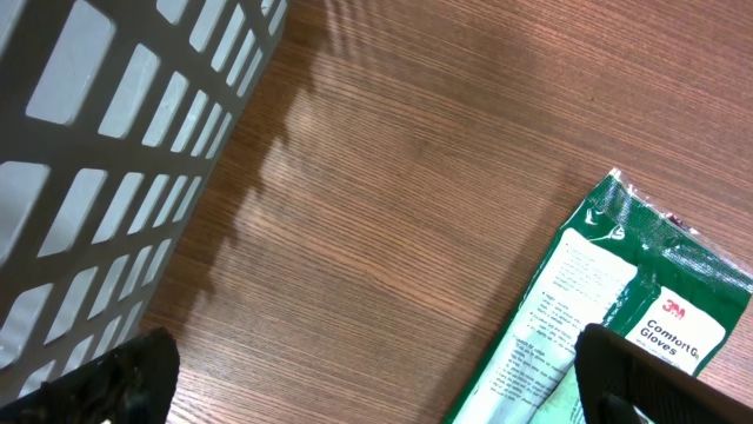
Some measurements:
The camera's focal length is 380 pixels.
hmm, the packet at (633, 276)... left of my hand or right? right
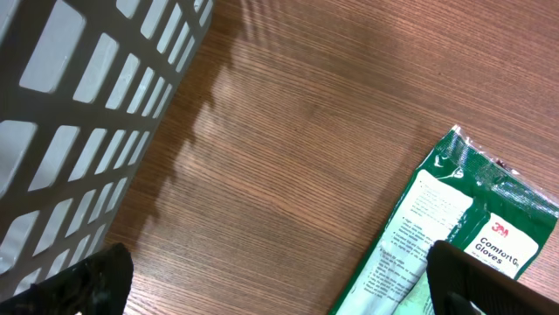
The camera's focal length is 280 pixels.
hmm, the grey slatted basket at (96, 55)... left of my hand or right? left
